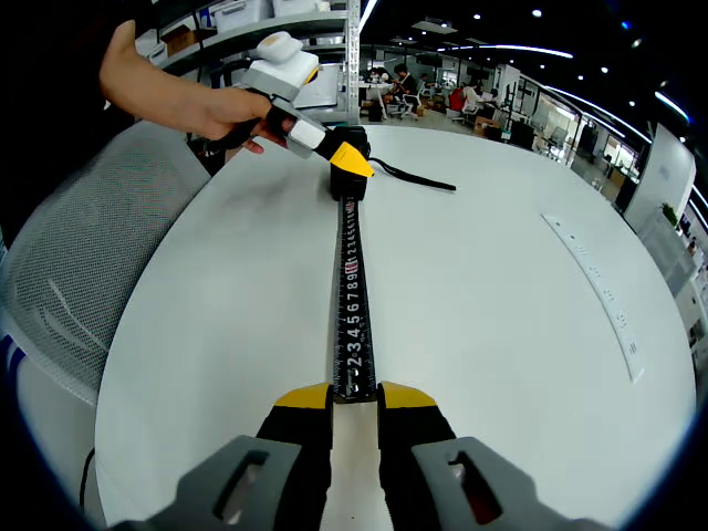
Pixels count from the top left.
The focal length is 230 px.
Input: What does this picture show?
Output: A black tape measure is being pulled out across a white table between two yellow-tipped grippers in an office.
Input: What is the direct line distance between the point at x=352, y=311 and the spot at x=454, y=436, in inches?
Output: Approx. 4.3 inches.
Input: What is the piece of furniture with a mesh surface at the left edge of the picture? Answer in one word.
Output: Chair
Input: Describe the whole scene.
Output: A gripper with yellow-tipped fingers holds the end of a black tape measure that is stretched out across a white table, while a person's hand holds another yellow-tipped device at the far end of the tape. A white strip with outlets lies on the right side of the table, and a mesh chair is on the left. Behind the table is an open office with shelves, desks, people and ceiling lights.
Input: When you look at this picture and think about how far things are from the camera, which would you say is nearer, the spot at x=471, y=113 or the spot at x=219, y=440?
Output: The spot at x=219, y=440.
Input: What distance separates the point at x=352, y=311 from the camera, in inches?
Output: Approx. 6.2 inches.
